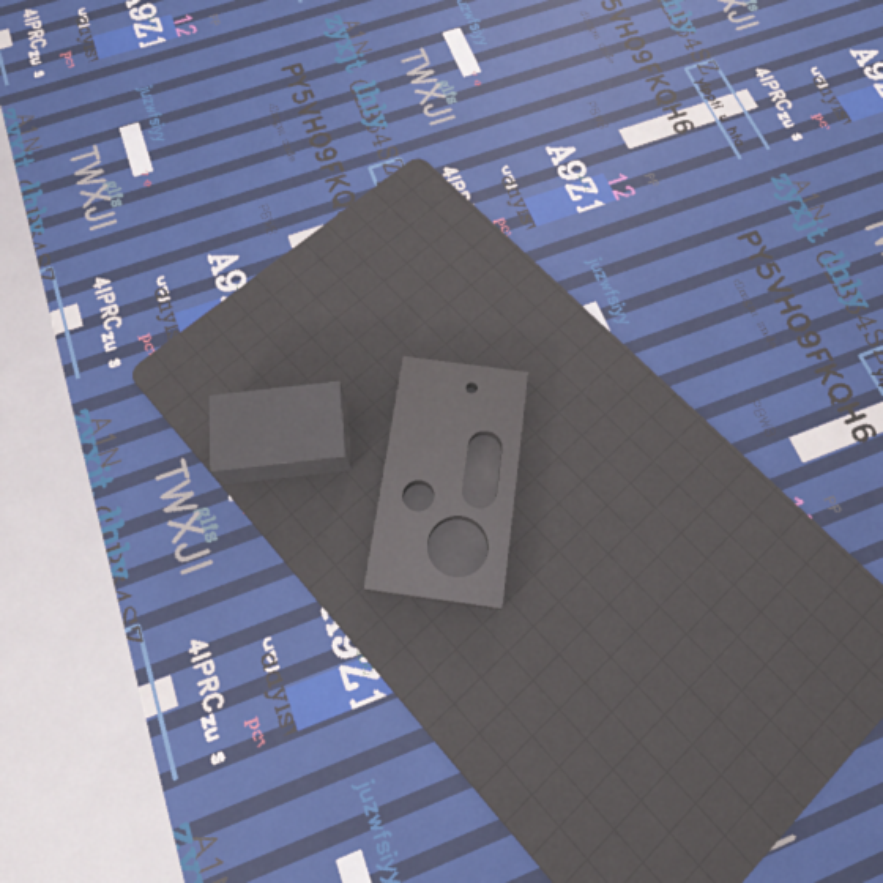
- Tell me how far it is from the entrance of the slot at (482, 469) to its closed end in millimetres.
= 11
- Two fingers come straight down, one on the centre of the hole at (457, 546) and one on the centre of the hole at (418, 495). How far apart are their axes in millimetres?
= 45
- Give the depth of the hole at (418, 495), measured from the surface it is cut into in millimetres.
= 14
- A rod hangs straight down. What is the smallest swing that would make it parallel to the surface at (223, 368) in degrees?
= 90
